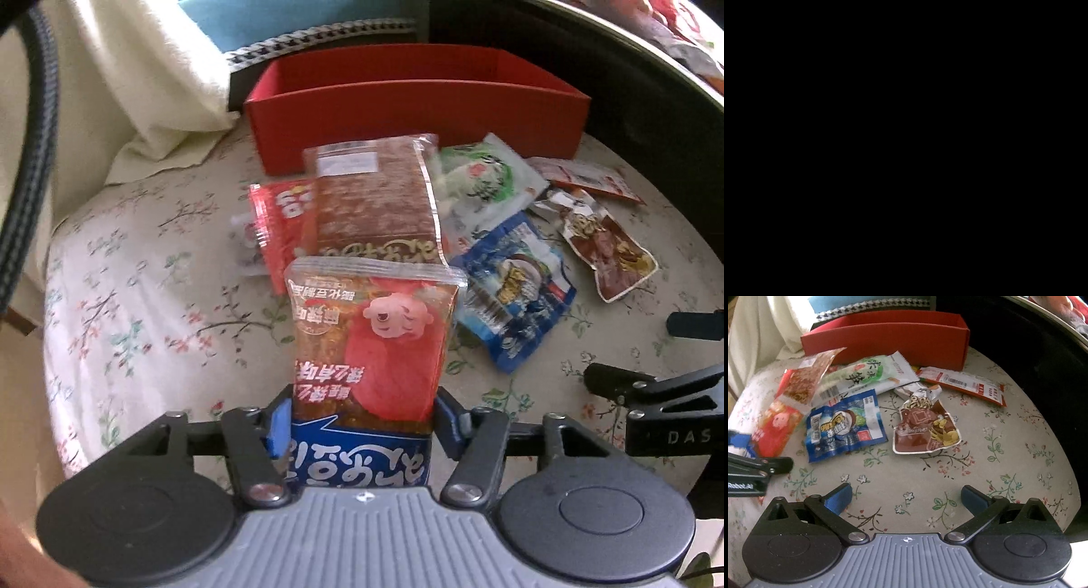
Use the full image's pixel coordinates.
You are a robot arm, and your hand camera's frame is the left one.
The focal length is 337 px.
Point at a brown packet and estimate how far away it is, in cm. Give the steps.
Pixel: (375, 199)
Opposite edges: (309, 193), (435, 199)
Span in the image = √((435 − 309)² + (199 − 193)²) = 126 px
Physical span ≈ 6.9 cm
Distance from the camera = focal length × physical span ÷ span in the image = 337 × 6.9 ÷ 126 = 18.5 cm
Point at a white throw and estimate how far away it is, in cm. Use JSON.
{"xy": [136, 81], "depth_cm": 18.9}
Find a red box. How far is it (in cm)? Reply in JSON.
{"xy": [416, 117], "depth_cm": 21.5}
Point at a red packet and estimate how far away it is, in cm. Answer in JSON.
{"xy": [371, 344], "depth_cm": 12.0}
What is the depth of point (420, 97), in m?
0.200
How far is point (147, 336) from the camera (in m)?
0.177
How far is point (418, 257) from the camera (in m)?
0.161
